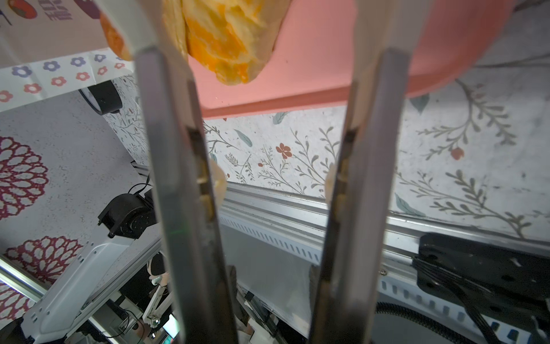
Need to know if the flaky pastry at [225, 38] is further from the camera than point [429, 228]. No
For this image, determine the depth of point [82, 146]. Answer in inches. Roughly 23.3 inches.
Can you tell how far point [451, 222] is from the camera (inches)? Depth: 5.7 inches.
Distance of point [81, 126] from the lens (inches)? It's about 23.1 inches away.
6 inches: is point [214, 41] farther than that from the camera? No
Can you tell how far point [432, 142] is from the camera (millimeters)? It's about 124 millimeters away.
